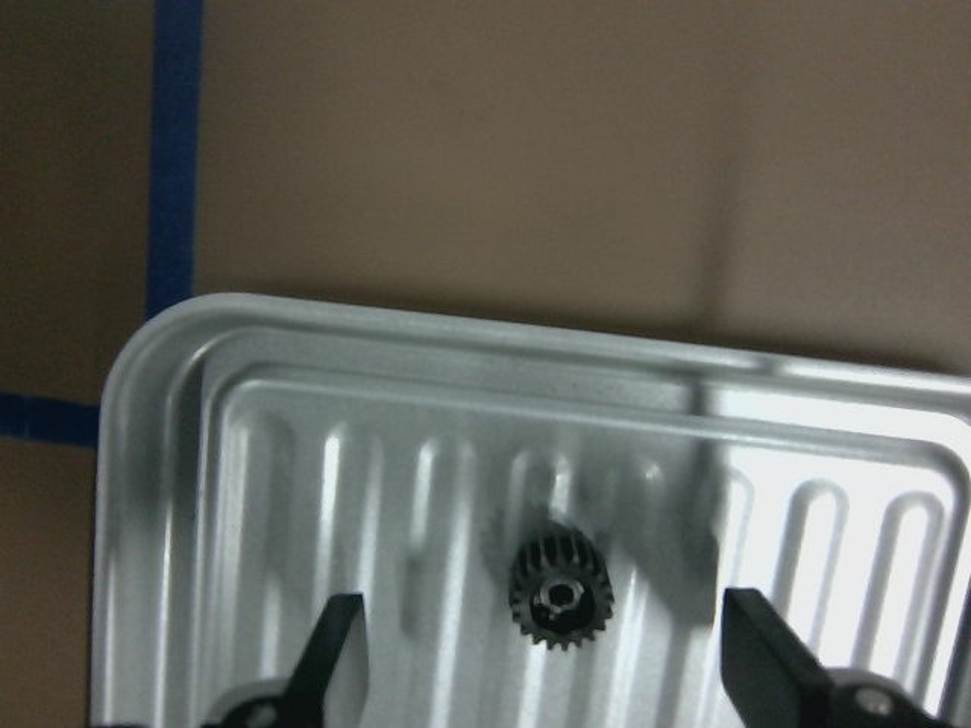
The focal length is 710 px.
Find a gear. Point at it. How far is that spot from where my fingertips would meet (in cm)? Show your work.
Where the fingertips would meet: at (540, 618), depth ≈ 16.0 cm
Gear: at (562, 595), depth ≈ 15.1 cm
Forward = object depth - fingertip depth = 15.1 - 16.0 = -0.9 cm
Right of the fingertips ≈ 0.4 cm
Down from the fingertips ≈ -0.8 cm
Distance = √(forward² + right² + down²) = √((-0.9)² + 0.4² + (-0.8)²) = 1.3 cm
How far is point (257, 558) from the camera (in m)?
0.157
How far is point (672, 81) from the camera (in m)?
0.143
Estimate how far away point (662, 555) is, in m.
0.155
